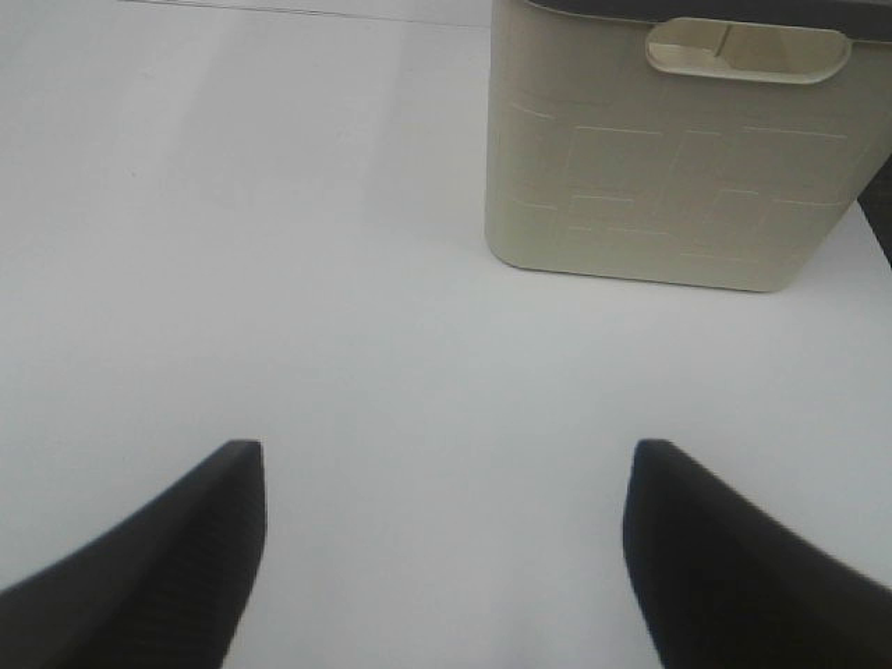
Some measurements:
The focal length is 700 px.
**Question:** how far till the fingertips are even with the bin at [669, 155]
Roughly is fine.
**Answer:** ~11 inches.

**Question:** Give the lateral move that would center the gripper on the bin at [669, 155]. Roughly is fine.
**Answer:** Right 5 inches.

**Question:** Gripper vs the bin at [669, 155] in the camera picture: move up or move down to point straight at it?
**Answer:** Up.

